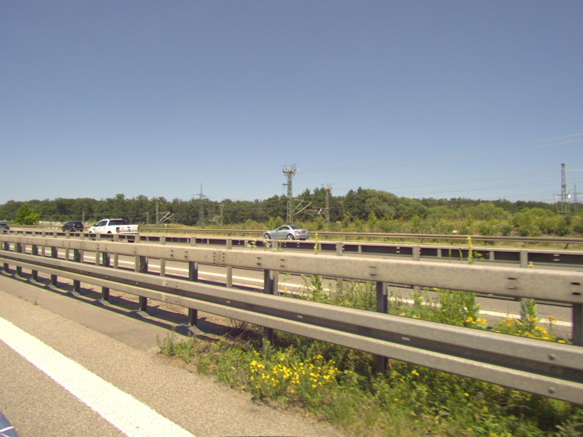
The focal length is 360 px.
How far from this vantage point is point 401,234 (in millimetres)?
27388

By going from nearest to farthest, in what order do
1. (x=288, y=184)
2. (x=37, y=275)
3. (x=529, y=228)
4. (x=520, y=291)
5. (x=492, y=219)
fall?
(x=520, y=291) → (x=37, y=275) → (x=529, y=228) → (x=492, y=219) → (x=288, y=184)

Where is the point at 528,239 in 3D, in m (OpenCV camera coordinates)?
(14.06, 1.18, 22.83)

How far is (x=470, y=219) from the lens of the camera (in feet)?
99.3

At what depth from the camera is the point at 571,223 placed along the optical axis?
85.9 feet

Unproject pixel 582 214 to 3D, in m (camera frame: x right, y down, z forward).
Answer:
(22.09, -0.32, 29.53)

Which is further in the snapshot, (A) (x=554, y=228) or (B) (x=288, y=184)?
(B) (x=288, y=184)

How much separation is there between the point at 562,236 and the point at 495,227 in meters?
3.74

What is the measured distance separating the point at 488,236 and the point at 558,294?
2412cm

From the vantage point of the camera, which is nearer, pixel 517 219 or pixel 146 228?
pixel 146 228

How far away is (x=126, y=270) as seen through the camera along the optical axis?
11.5m

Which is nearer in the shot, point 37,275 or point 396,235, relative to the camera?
point 37,275

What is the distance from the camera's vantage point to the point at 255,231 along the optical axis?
43115mm

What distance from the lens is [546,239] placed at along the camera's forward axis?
22.3 m

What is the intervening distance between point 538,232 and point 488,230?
288 cm

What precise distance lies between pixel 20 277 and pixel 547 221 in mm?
30126

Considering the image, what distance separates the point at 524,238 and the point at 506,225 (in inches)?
211

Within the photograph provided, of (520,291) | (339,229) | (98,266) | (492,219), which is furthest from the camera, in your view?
(339,229)

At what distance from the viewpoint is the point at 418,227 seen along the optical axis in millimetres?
31856

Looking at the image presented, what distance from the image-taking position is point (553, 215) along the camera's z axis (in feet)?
88.7

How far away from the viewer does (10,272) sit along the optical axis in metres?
10.5

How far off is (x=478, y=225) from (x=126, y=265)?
85.9 feet

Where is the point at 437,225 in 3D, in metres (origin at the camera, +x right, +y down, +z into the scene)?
(12.25, 0.61, 31.69)
